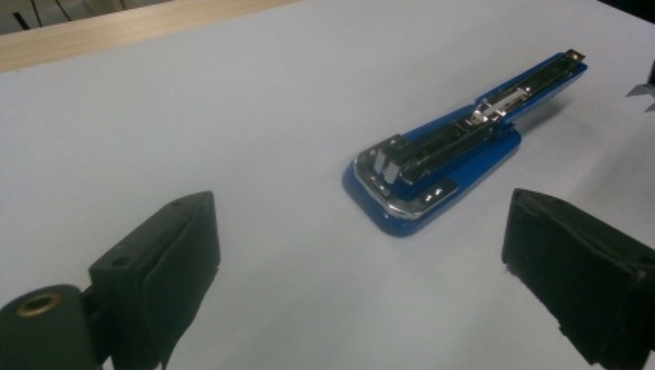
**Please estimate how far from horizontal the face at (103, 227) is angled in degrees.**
0 degrees

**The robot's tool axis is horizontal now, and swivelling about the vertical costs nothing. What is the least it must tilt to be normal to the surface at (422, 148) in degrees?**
77 degrees

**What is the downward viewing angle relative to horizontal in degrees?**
52 degrees

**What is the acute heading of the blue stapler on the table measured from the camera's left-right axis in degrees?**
39 degrees

